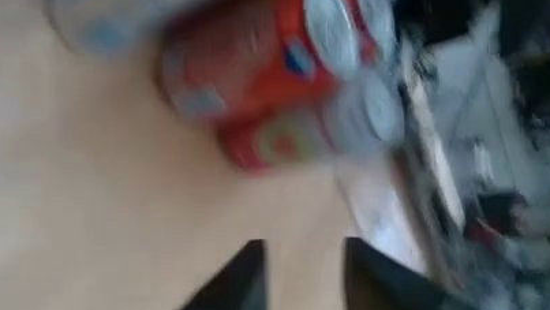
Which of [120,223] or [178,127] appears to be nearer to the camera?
[120,223]

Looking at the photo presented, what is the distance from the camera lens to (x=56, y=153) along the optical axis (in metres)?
0.237

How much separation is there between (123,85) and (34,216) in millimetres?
99

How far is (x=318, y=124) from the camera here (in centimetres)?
28.0

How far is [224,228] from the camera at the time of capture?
32.7 centimetres

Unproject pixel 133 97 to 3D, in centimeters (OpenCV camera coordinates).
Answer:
(-9.1, -3.6, 28.3)

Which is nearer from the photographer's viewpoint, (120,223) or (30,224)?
(30,224)

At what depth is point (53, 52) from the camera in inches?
9.70

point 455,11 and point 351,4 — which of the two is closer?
point 351,4

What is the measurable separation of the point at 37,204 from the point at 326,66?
0.551 feet

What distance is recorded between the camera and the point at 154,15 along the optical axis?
0.233m

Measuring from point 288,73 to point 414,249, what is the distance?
42.8 cm

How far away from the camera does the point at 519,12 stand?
0.835 feet

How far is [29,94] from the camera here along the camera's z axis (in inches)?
9.09

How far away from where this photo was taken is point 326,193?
0.448 meters

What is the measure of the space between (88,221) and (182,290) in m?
0.080

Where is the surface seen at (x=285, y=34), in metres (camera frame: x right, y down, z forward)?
(0.005, -0.062, 0.234)

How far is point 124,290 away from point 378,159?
0.380m

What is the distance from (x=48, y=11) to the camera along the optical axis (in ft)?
0.814

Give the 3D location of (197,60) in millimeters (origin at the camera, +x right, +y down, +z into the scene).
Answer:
(-48, -57, 272)

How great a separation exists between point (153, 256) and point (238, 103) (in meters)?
0.109

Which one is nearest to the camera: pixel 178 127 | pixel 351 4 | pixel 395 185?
pixel 351 4

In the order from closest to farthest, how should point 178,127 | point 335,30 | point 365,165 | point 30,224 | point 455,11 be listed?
point 30,224
point 335,30
point 178,127
point 455,11
point 365,165
